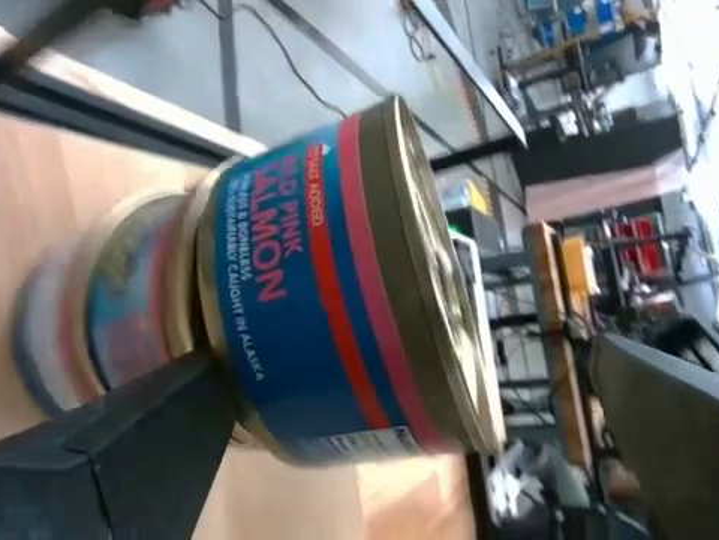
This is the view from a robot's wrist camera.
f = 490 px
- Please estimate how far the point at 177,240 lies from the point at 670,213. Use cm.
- 519.2 cm
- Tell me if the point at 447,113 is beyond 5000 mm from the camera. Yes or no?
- no
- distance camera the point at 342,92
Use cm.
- 238.2 cm
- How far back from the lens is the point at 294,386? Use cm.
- 10.2 cm
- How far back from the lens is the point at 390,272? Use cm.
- 9.3 cm
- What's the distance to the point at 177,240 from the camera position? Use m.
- 0.121 m
